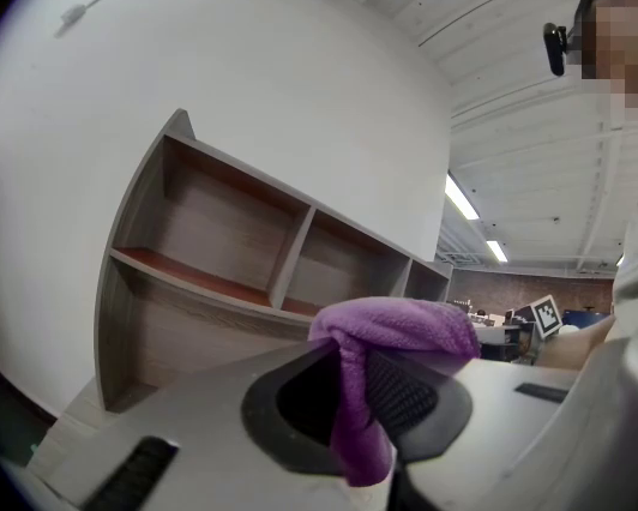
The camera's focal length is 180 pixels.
pixel column 474, row 134 or pixel column 437, row 359 nearer to camera Answer: pixel column 437, row 359
pixel column 293, row 283 or pixel column 452, row 184 nearer to camera Answer: pixel column 293, row 283
pixel column 325, row 152 or pixel column 441, row 342 nearer to camera Answer: pixel column 441, row 342
Based on this photo, what's the distance between pixel column 325, row 152 and pixel column 293, row 283? Answer: 39.2 centimetres
